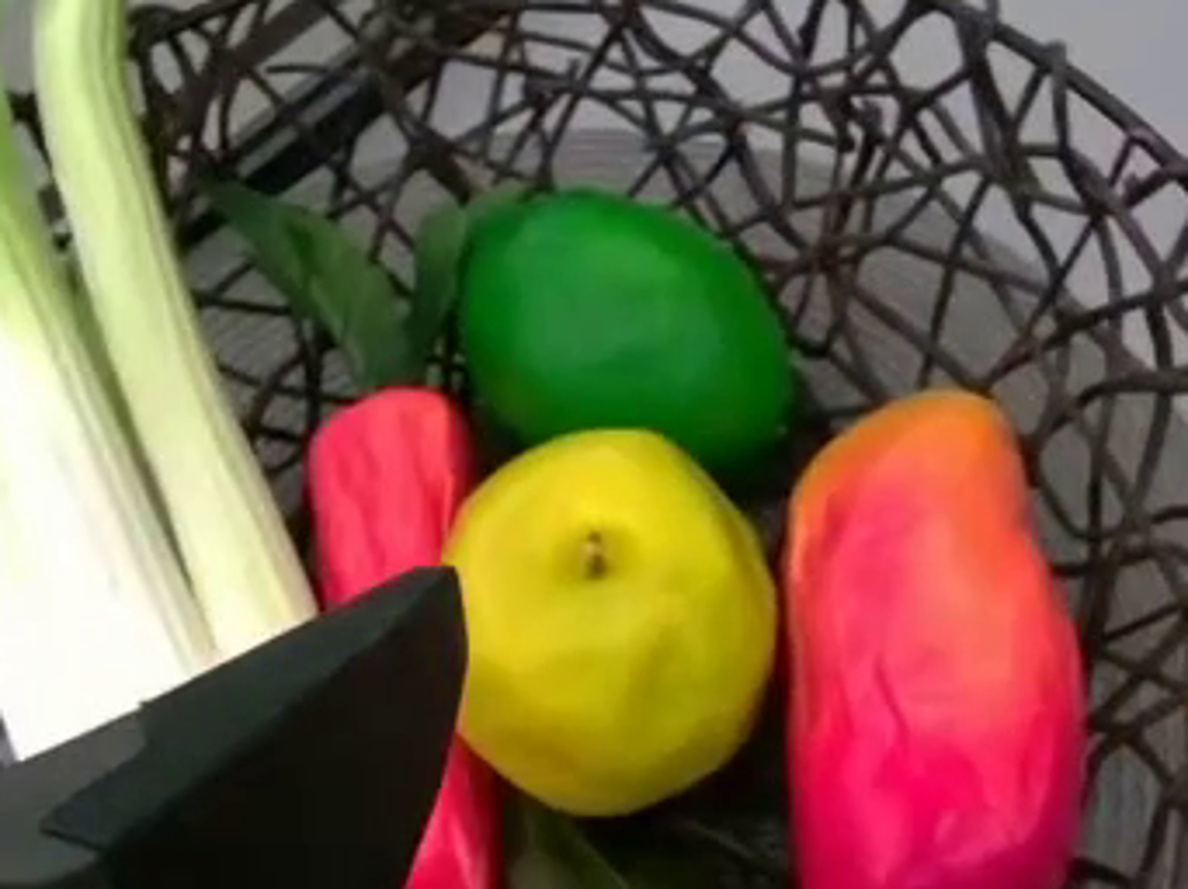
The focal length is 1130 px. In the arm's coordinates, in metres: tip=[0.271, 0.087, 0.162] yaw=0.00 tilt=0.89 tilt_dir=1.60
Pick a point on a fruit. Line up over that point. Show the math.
Fruit: pixel (602, 553)
Going straight down, the gripper lands at: (834, 838)
Offset right in the image ≈ -0.043 m
Offset up in the image ≈ 0.048 m
Image right, in the arm's axes = (cos(yaw), sin(yaw)) = (cos(0.00), sin(0.00)) = (1.000, 0.000)
Image up, in the arm's axes = (-sin(yaw), cos(yaw)) = (0.000, 1.000)
Move = offset right × image right + offset up × image up = -0.043 × (1.000, 0.000) + 0.048 × (0.000, 1.000) = (-0.043, 0.048) m
Goal = tip + move = (0.271, 0.087) + (-0.043, 0.048) = (0.228, 0.135) m
Length of the move = √((-0.043)² + 0.048²) = 0.064 m
Already lined up (within 0.02 m)? 0.064 ≥ 0.02, so no
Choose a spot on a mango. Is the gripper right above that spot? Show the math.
Mango: pixel (936, 696)
Going straight down, the gripper lands at: (834, 838)
Offset right in the image ≈ 0.019 m
Offset up in the image ≈ 0.022 m
Image right, in the arm's axes = (cos(yaw), sin(yaw)) = (cos(0.00), sin(0.00)) = (1.000, 0.000)
Image up, in the arm's axes = (-sin(yaw), cos(yaw)) = (0.000, 1.000)
Move = offset right × image right + offset up × image up = 0.019 × (1.000, 0.000) + 0.022 × (0.000, 1.000) = (0.019, 0.022) m
Goal = tip + move = (0.271, 0.087) + (0.019, 0.022) = (0.290, 0.109) m
Length of the move = √(0.019² + 0.022²) = 0.029 m
Lined up (within 0.02 m)? 0.029 ≥ 0.02, so no
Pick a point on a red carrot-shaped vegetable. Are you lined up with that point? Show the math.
Red carrot-shaped vegetable: pixel (387, 453)
Going straight down, the gripper lands at: (834, 838)
Offset right in the image ≈ -0.096 m
Offset up in the image ≈ 0.083 m
Image right, in the arm's axes = (cos(yaw), sin(yaw)) = (cos(0.00), sin(0.00)) = (1.000, 0.000)
Image up, in the arm's axes = (-sin(yaw), cos(yaw)) = (0.000, 1.000)
Move = offset right × image right + offset up × image up = -0.096 × (1.000, 0.000) + 0.083 × (0.000, 1.000) = (-0.096, 0.083) m
Goal = tip + move = (0.271, 0.087) + (-0.096, 0.083) = (0.175, 0.170) m
Length of the move = √((-0.096)² + 0.083²) = 0.127 m
Lined up (within 0.02 m)? 0.127 ≥ 0.02, so no
